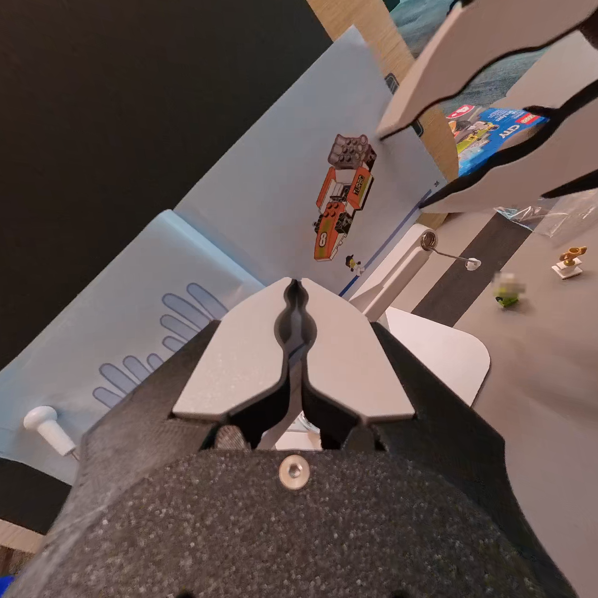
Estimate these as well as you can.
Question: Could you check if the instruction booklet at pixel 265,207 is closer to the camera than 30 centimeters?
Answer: yes

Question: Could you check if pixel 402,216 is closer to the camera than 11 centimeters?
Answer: no

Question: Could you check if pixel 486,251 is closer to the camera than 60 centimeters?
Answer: yes

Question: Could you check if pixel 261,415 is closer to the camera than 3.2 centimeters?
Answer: no

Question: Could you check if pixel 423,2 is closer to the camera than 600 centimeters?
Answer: yes

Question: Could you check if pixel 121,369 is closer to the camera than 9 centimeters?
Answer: no

